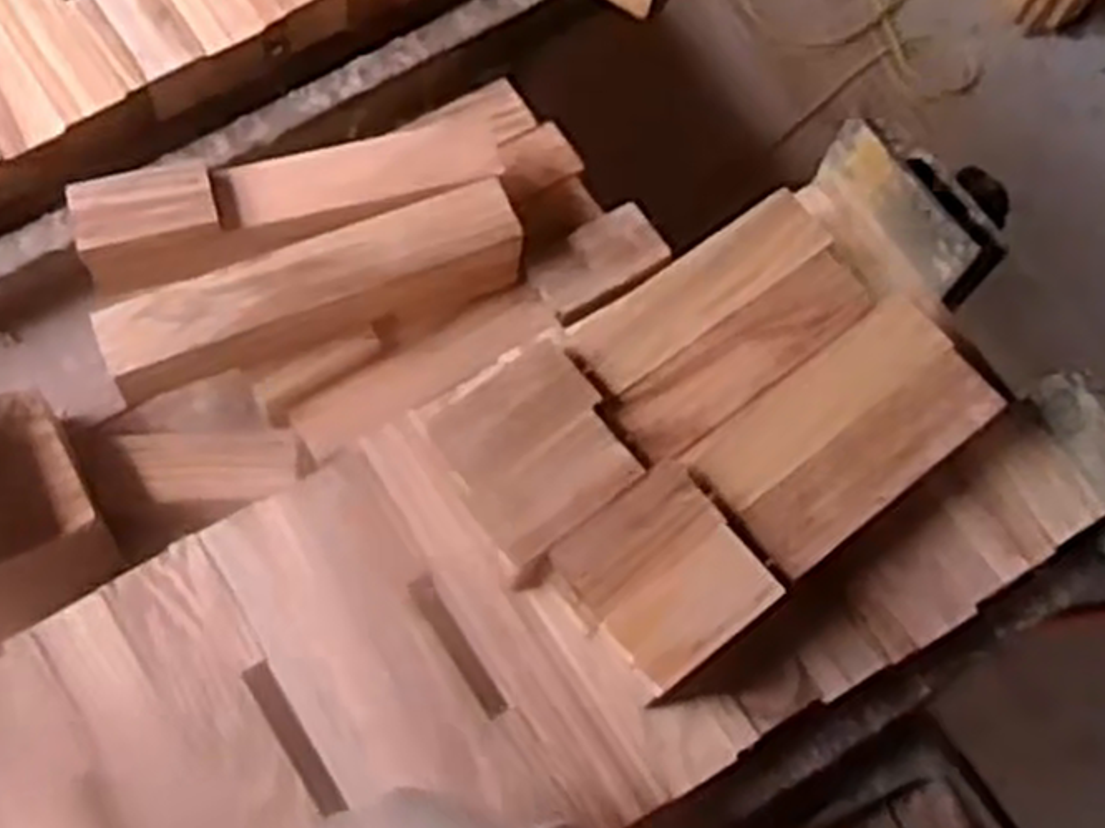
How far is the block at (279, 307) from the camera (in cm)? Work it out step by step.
Edge pixels: (105, 363), (521, 226)
Physical size ~ 26.3 cm
Size in pixels = sqrt((521 - 105)**2 + (363 - 226)**2) = 438 px
Focal length ~ 1270 px
Depth = focal length * physical size / size in pixels = 1270 * 26.3 / 438 = 76.3 cm
